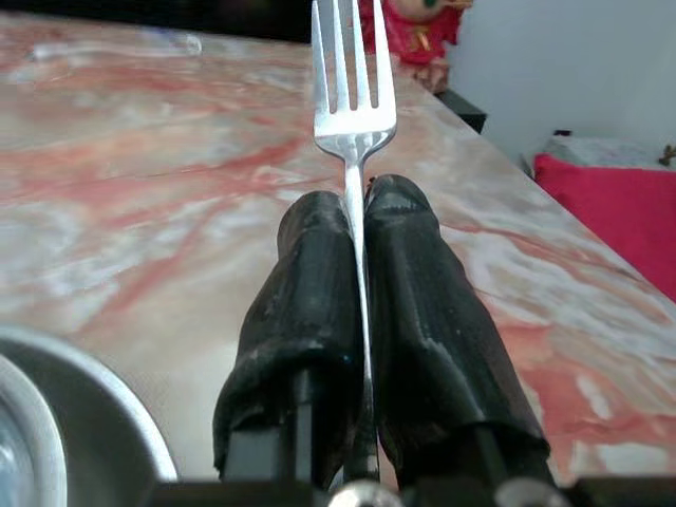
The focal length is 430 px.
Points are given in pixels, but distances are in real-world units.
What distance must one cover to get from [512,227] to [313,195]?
285 millimetres

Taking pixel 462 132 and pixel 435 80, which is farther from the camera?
pixel 435 80

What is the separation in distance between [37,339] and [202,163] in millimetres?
209

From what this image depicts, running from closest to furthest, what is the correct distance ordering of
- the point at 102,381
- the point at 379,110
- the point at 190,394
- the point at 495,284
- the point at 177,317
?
1. the point at 379,110
2. the point at 102,381
3. the point at 190,394
4. the point at 177,317
5. the point at 495,284

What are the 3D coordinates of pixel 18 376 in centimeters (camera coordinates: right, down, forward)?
(-8.9, 3.6, 12.0)

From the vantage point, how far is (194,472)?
15.3cm

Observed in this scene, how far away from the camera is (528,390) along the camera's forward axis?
0.681 feet

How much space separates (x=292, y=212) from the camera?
9.2 cm

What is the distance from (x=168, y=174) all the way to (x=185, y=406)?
0.199 meters

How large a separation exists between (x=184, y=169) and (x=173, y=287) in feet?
0.440

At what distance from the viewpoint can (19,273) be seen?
22.1 cm

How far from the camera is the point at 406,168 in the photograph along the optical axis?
389mm

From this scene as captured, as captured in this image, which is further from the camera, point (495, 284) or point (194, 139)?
point (194, 139)

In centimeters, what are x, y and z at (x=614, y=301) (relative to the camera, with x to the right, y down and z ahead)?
(18.7, 3.5, 27.8)

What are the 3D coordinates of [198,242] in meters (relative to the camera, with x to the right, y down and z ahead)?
(-0.083, -0.004, 0.259)

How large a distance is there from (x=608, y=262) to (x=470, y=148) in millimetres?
196

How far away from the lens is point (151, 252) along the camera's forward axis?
0.246m

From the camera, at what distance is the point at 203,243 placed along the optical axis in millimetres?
259

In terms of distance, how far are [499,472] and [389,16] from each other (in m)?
1.194

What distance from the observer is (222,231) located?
10.67 inches

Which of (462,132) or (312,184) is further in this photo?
(462,132)

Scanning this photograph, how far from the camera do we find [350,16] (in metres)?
0.132

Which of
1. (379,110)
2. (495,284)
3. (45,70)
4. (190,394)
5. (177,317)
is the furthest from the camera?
(45,70)
